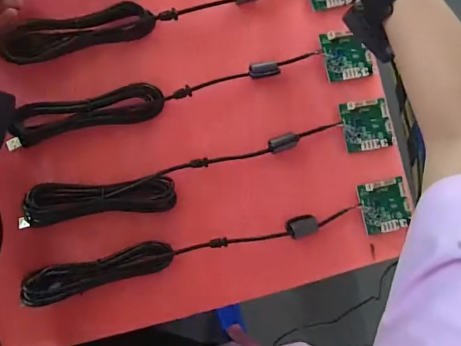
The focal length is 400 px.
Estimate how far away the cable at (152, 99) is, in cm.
42.9
